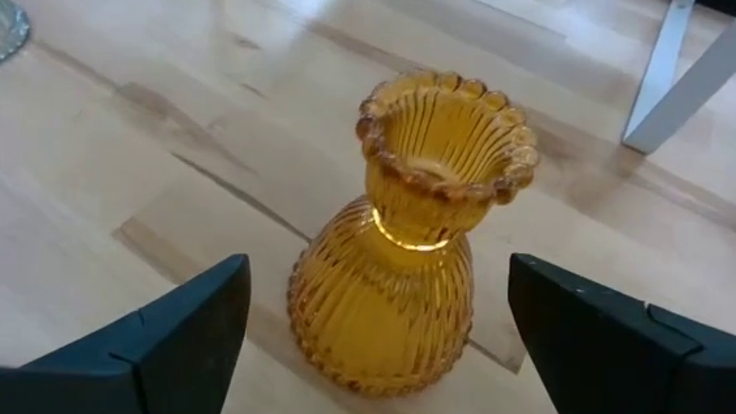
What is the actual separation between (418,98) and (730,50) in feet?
0.54

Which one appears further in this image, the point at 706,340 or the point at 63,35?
the point at 63,35

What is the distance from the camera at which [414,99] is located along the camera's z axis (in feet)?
0.32

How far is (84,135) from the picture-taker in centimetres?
18.8

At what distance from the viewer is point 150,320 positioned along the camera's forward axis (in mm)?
69

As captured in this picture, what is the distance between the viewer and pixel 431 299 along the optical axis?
0.406 feet

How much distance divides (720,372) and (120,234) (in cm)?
17.9

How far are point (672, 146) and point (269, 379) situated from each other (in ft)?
0.80

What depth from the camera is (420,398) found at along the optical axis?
0.14m

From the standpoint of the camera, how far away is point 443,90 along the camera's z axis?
9.9 centimetres

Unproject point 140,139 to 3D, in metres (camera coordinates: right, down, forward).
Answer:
(-0.106, -0.032, 0.191)

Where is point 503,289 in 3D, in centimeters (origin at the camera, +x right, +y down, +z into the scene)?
(5.5, 3.3, 17.4)

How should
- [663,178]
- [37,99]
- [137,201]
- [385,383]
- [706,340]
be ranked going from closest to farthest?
1. [706,340]
2. [385,383]
3. [137,201]
4. [37,99]
5. [663,178]

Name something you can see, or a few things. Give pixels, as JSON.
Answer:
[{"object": "amber ribbed glass holder", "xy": [397, 273]}]

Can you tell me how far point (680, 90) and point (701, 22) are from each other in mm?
188

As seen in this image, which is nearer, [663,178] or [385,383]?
[385,383]

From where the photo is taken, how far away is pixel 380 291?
122 millimetres

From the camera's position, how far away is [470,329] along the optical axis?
161 mm
